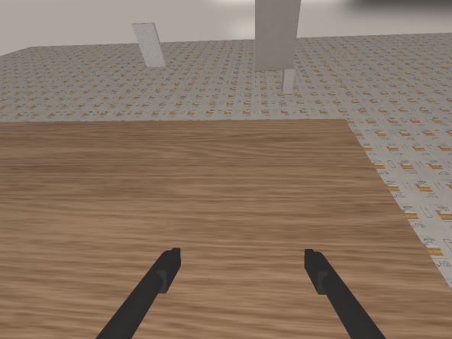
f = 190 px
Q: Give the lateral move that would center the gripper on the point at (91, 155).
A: 33.4 centimeters to the left
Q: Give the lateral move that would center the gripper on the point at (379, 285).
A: 16.1 centimeters to the right
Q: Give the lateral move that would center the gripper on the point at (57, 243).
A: 27.0 centimeters to the left
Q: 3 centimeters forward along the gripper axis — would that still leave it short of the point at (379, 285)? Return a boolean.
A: True
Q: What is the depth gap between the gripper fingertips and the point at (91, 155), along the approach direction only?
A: 28.5 centimeters
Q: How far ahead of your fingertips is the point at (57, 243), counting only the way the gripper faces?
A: 13.5 centimeters
